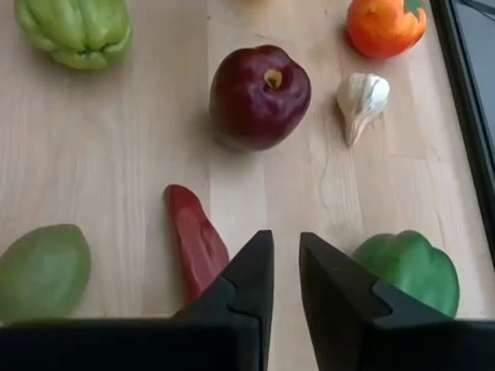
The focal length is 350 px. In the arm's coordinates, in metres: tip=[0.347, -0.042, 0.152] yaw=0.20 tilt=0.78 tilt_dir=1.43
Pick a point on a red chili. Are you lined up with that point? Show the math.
Red chili: at (196, 243)
Going straight down, the gripper lands at: (201, 286)
Offset right in the picture: about -0.010 m
Offset up in the picture: about 0.025 m
Picture right, in the arm's axes = (cos(yaw), sin(yaw)) = (cos(0.20), sin(0.20)) = (0.980, 0.199)
Picture up, in the arm's axes = (-sin(yaw), cos(yaw)) = (-0.199, 0.980)
Move = offset right * picture right + offset up * picture up = -0.010 * (0.980, 0.199) + 0.025 * (-0.199, 0.980) = (-0.015, 0.023) m
Goal = tip + move = (0.347, -0.042) + (-0.015, 0.023) = (0.332, -0.019) m
Distance to move = sqrt((-0.015)^2 + 0.023^2) = 0.027 m
Lined up (within 0.02 m)? 0.027 >= 0.02, so no
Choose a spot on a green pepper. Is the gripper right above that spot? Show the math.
Green pepper: at (408, 271)
Going straight down, the gripper lands at: (201, 286)
Offset right in the picture: about 0.130 m
Offset up in the picture: about 0.009 m
Picture right, in the arm's axes = (cos(yaw), sin(yaw)) = (cos(0.20), sin(0.20)) = (0.980, 0.199)
Picture up, in the arm's axes = (-sin(yaw), cos(yaw)) = (-0.199, 0.980)
Move = offset right * picture right + offset up * picture up = 0.130 * (0.980, 0.199) + 0.009 * (-0.199, 0.980) = (0.126, 0.035) m
Goal = tip + move = (0.347, -0.042) + (0.126, 0.035) = (0.473, -0.007) m
Distance to move = sqrt(0.126^2 + 0.035^2) = 0.131 m
Lined up (within 0.02 m)? 0.131 >= 0.02, so no
